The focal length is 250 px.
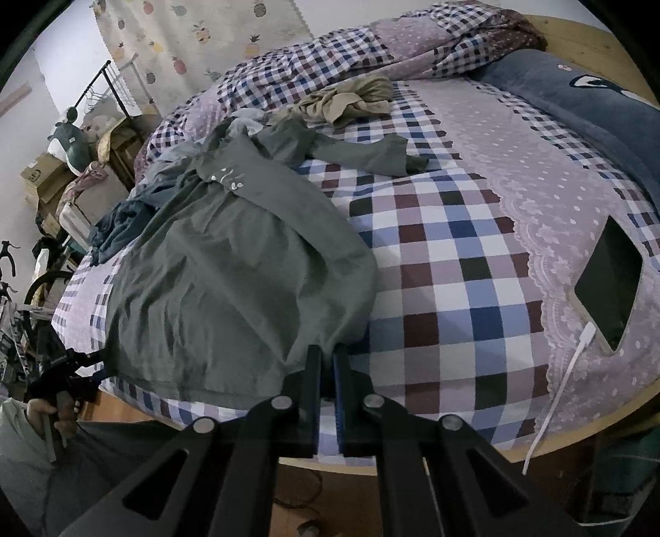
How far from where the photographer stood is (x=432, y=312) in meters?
0.173

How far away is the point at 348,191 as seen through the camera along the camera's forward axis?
1.017 ft

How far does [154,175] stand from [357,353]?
82.9 centimetres

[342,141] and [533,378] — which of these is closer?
[533,378]

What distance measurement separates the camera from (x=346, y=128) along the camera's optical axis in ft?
1.478

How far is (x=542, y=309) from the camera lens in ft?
0.469

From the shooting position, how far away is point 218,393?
190 mm

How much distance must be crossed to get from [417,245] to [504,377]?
13.3cm

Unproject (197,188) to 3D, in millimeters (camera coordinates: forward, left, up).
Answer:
(424, 251, 194)

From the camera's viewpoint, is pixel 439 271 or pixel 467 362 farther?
pixel 439 271

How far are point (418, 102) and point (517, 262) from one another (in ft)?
1.682

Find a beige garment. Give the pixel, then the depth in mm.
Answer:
(351, 101), 415 mm

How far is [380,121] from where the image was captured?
1.447 feet

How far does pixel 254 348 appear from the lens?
187 mm

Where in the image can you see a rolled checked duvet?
[330, 54]

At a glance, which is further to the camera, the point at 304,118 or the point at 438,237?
the point at 304,118

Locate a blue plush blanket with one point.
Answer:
[578,95]

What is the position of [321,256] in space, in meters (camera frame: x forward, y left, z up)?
(0.216, 0.004, 0.027)

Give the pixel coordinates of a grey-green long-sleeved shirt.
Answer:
[231, 281]

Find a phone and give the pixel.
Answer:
(611, 285)

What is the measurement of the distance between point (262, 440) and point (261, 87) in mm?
1025

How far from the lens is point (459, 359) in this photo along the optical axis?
0.152m

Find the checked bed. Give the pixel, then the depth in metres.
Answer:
(454, 298), 0.173 metres
